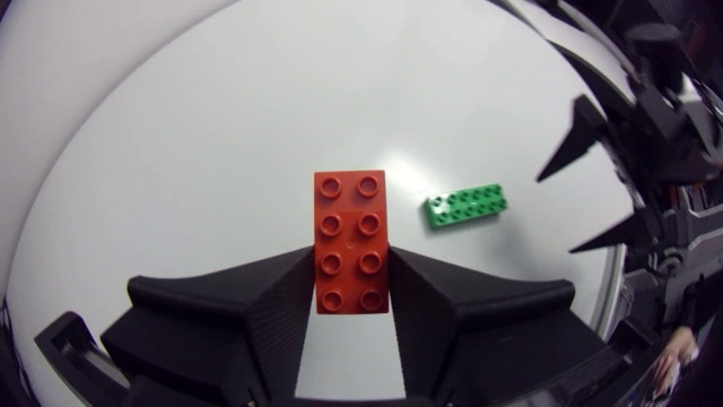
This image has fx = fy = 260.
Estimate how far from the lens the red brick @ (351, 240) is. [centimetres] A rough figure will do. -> 11 cm
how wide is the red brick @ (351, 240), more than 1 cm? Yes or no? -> yes
